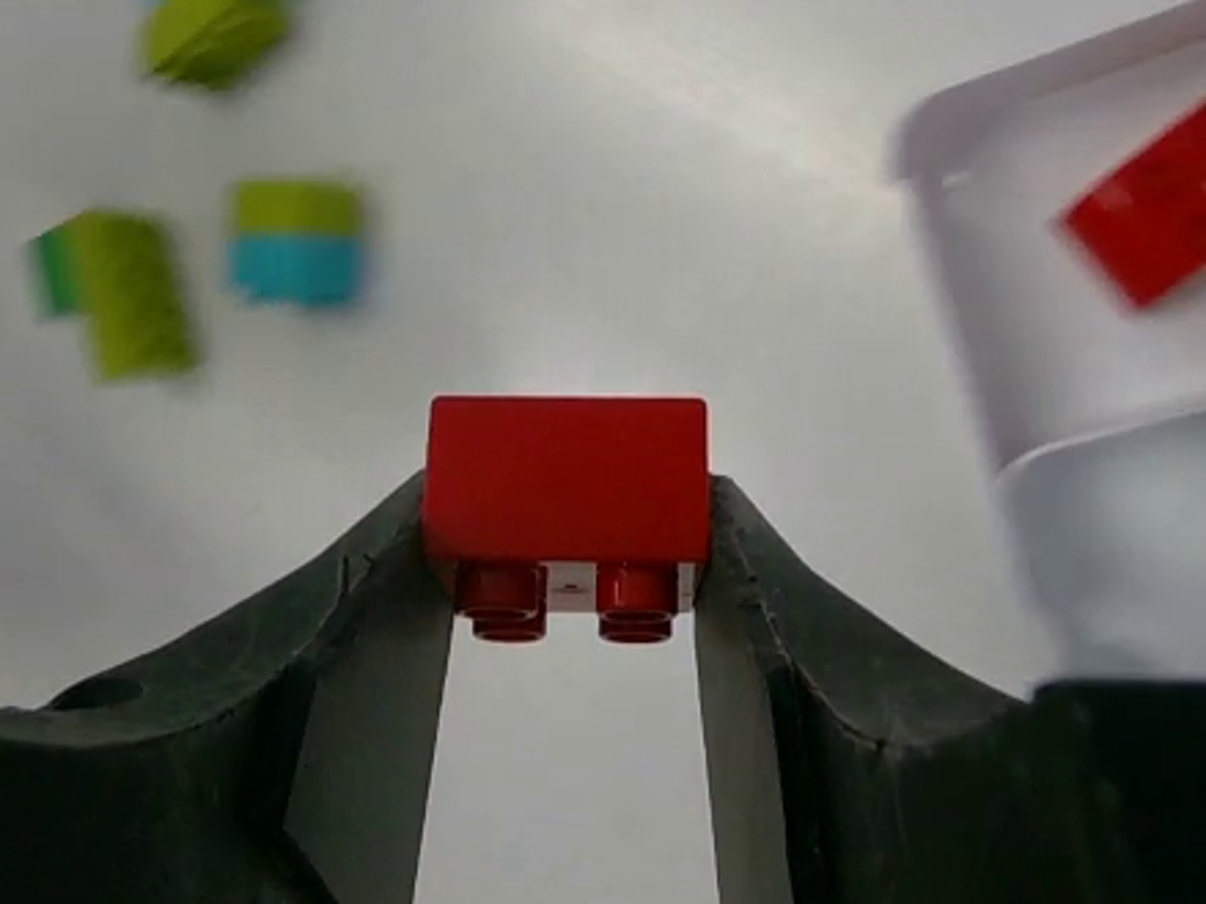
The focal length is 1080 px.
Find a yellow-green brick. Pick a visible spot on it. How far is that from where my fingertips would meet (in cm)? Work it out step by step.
Where the fingertips would meet: pixel (573, 497), depth ≈ 14.9 cm
Yellow-green brick: pixel (124, 256), depth ≈ 40.1 cm
Ahead = object depth - fingertip depth = 40.1 - 14.9 = 25.2 cm
Right of the fingertips ≈ -17.7 cm
Down from the fingertips ≈ -5.8 cm
Total distance = sqrt(ahead^2 + right^2 + down^2) = sqrt(25.2^2 + (-17.7)^2 + (-5.8)^2) = 31.3 cm
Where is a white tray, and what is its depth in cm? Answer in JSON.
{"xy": [1144, 435], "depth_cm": 27.6}
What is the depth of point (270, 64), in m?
0.398
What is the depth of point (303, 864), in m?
0.075
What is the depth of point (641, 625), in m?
0.125
